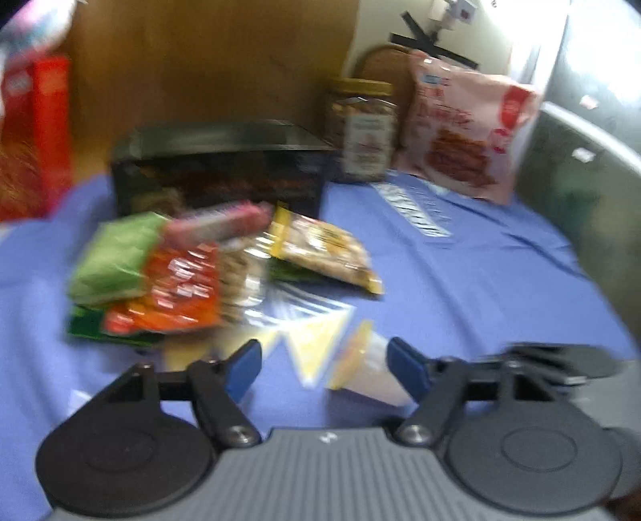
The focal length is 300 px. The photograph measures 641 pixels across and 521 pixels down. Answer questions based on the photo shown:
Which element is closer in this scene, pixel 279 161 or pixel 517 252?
pixel 279 161

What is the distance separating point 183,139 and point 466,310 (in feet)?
1.152

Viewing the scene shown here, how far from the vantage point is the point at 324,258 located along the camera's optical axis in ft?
0.737

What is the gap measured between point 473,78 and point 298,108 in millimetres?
292

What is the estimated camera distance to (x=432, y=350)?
0.679 ft

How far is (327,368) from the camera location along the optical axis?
0.182m

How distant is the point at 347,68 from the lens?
396 millimetres

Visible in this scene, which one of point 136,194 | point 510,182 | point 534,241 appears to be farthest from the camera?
point 510,182

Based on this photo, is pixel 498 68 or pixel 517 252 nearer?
pixel 517 252

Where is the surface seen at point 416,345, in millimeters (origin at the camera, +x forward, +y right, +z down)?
(208, 65, 51)

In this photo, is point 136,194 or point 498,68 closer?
point 136,194

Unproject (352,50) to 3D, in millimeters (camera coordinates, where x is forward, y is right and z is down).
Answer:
(374, 39, -355)

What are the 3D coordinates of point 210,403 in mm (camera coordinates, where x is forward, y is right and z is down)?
(71, -32, 34)

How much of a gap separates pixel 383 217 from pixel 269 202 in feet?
0.459

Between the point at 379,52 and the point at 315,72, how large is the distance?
0.119 meters

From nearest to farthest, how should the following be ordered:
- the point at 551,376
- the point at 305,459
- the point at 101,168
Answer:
the point at 305,459, the point at 551,376, the point at 101,168

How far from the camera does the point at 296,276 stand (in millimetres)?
227

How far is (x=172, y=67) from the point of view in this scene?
0.957ft

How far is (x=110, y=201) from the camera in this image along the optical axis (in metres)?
0.272

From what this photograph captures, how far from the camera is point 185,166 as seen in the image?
210 mm

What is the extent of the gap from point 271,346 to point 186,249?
0.319ft

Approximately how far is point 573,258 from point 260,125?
0.554m

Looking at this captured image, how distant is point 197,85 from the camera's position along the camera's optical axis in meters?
0.327
